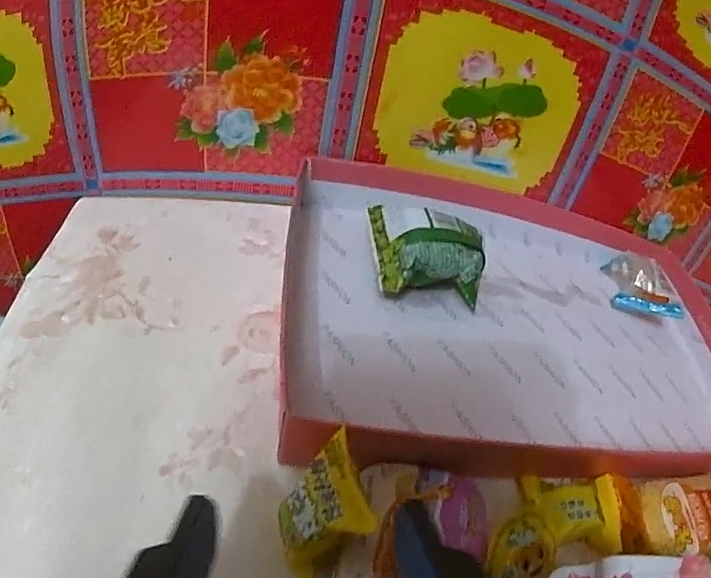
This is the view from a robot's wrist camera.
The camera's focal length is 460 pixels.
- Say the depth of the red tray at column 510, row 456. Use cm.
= 14.7
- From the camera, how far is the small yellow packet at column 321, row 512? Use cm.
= 11.1
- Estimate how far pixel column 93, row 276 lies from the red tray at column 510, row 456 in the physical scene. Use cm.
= 20.0
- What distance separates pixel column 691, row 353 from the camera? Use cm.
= 26.4
